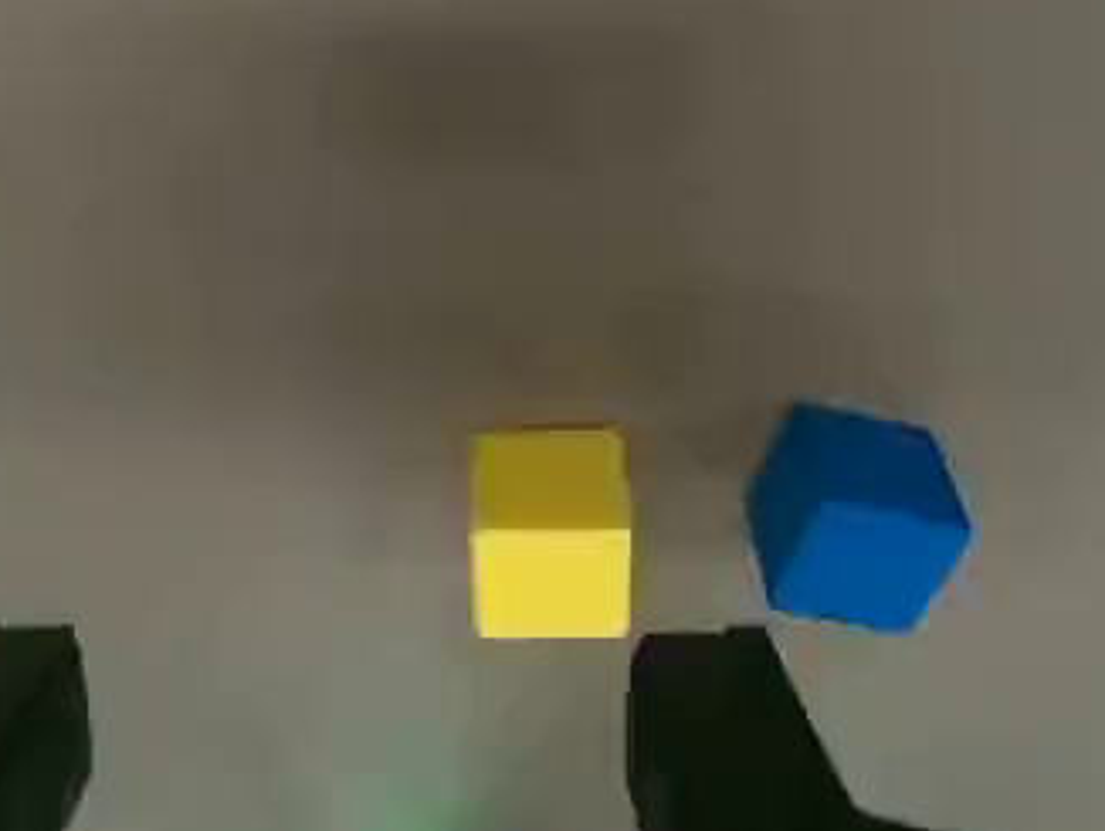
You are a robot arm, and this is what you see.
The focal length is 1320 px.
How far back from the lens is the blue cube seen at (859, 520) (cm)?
39.0 cm
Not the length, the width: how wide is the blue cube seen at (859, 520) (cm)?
6.9 cm
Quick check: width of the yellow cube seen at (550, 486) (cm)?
4.7 cm
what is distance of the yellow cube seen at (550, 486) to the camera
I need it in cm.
41.0 cm
